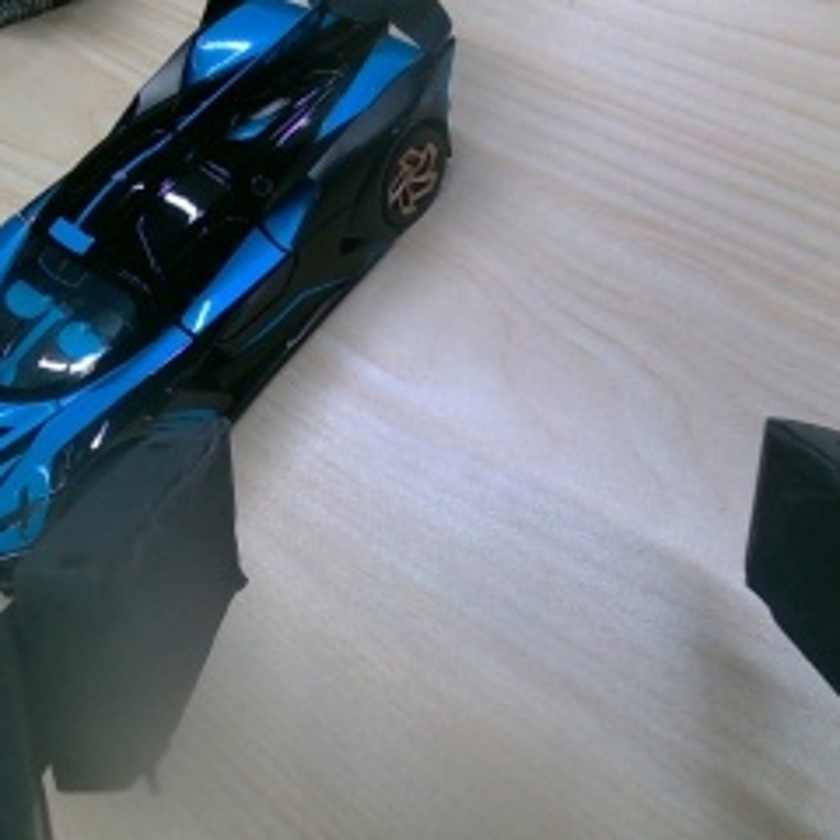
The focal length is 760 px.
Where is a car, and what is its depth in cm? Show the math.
Position in the image: (120, 316)
Endpoints: (70, 169), (270, 374)
Size in pixels = sqrt((270 - 70)^2 + (374 - 169)^2) = 286 px
Real size ≈ 5.8 cm
Depth = focal length * real size / size in pixels = 760 * 5.8 / 286 = 15.4 cm
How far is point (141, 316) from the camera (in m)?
0.141
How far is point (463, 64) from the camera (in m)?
0.196
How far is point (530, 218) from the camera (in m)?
0.169
